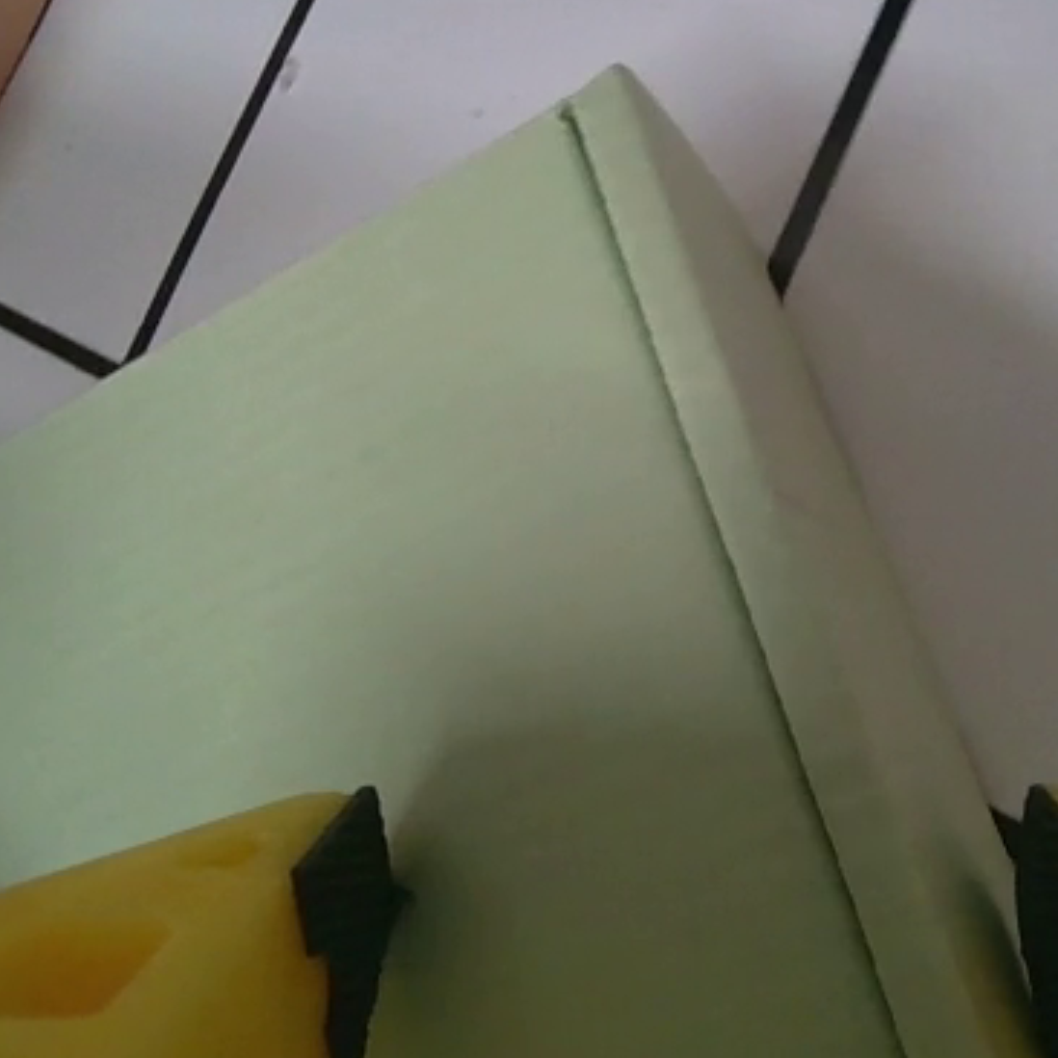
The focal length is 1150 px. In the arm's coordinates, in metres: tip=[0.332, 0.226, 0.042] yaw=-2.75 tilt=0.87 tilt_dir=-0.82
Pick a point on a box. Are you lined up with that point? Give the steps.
Box: pixel (333, 594)
Spot straight below the gripper: (700, 852)
Gap right in the image ≈ -0.033 m
Gap up in the image ≈ 0.023 m
Image right, in the arm's axes = (cos(yaw), sin(yaw)) = (cos(-2.75), sin(-2.75)) = (-0.924, -0.382)
Image up, in the arm's axes = (-sin(yaw), cos(yaw)) = (0.382, -0.924)
Move = gap right × image right + gap up × image up = -0.033 × (-0.924, -0.382) + 0.023 × (0.382, -0.924) = (0.039, -0.009) m
Target = tip + move = (0.332, 0.226) + (0.039, -0.009) = (0.371, 0.217) m
Length of the move = √(0.039² + (-0.009)²) = 0.040 m
Lined up (within 0.02 m)? 0.040 ≥ 0.02, so no
